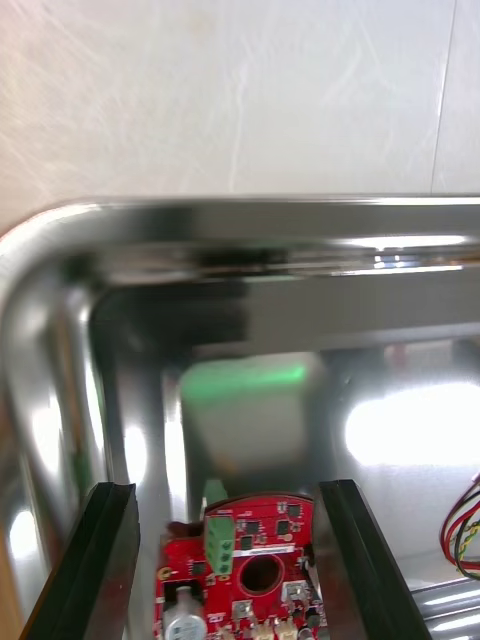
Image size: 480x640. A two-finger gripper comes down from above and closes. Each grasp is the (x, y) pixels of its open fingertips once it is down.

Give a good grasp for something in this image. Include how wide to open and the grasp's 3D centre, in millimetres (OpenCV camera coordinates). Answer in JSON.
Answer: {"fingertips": [[179, 552], [257, 543]], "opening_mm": 31, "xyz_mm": [-4, 94, 155]}

